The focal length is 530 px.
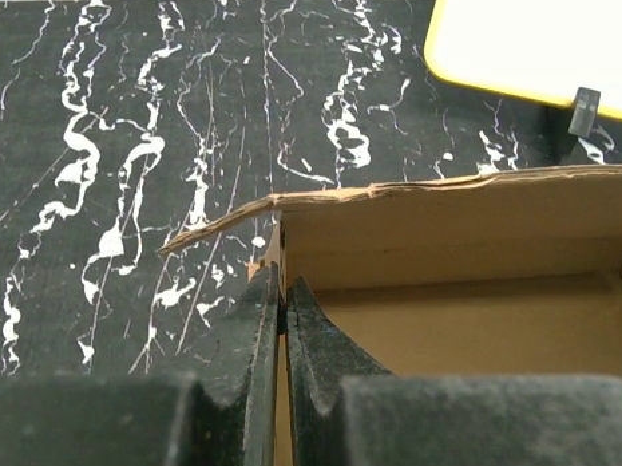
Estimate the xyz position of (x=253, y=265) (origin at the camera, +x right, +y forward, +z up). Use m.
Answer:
(-0.030, 0.275, -0.017)

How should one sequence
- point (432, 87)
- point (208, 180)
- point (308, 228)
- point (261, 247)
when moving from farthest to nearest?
point (432, 87), point (208, 180), point (261, 247), point (308, 228)

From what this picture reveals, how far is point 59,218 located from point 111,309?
70mm

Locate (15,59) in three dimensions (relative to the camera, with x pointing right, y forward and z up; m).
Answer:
(-0.218, 0.372, 0.128)

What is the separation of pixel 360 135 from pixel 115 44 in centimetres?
20.3

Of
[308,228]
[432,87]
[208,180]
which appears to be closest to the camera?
[308,228]

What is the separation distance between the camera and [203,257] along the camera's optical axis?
0.914 ft

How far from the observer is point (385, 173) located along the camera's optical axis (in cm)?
32.4

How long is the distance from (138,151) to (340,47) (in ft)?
0.584

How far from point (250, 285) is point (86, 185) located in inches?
8.34

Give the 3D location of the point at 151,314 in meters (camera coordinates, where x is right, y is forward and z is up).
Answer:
(-0.079, 0.258, -0.040)

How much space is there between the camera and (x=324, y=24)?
41.8 cm

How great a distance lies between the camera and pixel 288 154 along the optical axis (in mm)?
329

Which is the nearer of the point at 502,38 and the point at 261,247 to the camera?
the point at 261,247

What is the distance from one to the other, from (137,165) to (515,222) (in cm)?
22.6

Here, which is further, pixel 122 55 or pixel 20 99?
pixel 122 55

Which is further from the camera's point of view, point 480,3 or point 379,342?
point 480,3

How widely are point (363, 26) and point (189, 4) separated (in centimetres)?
14.5

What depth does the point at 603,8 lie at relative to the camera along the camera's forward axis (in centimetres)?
33.4

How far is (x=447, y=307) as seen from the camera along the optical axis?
26.1 centimetres

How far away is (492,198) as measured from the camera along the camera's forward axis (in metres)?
0.157

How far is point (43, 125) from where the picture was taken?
33.2cm

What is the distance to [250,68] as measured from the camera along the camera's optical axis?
14.92 inches
